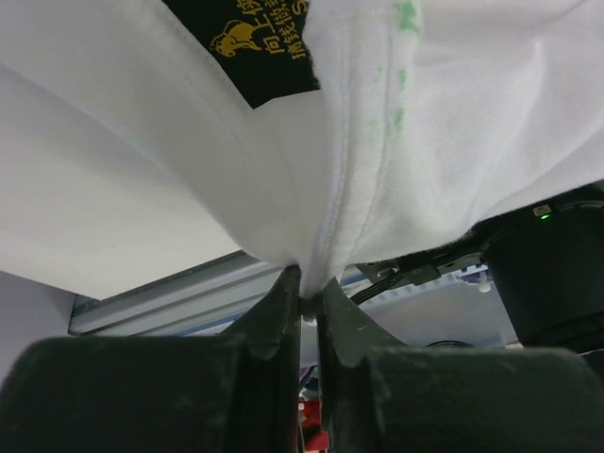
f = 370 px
In terms of distance to the camera, between the surface at (53, 24) and the surface at (469, 422) the larger belongs to the surface at (53, 24).
In terms of distance to the camera, between the surface at (21, 305) and the surface at (20, 189) the larger belongs to the surface at (21, 305).
In terms of distance to the camera, between the surface at (288, 26) and the surface at (521, 279) the larger belongs to the surface at (521, 279).
The surface at (153, 88) lies at roughly 10.7 centimeters from the camera.
The direct distance between the surface at (53, 24) and the surface at (153, 88) works out to 2.6 centimeters.
